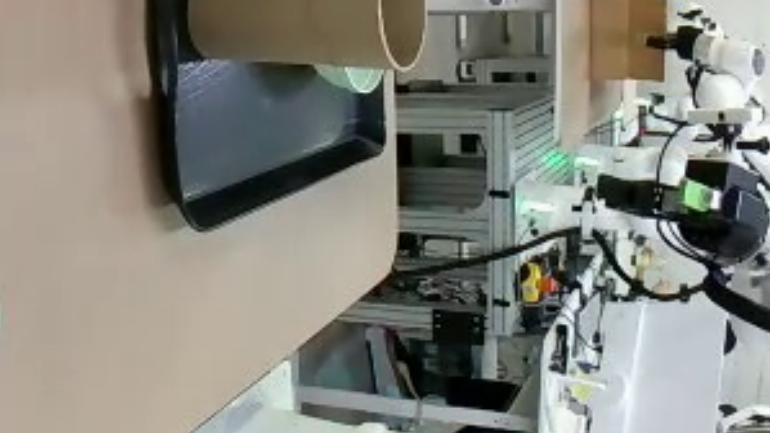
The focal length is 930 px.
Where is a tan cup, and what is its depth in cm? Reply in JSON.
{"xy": [346, 9], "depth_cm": 58.7}
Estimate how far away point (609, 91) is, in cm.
283.3
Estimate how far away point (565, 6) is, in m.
2.261
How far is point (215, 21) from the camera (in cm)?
64.4
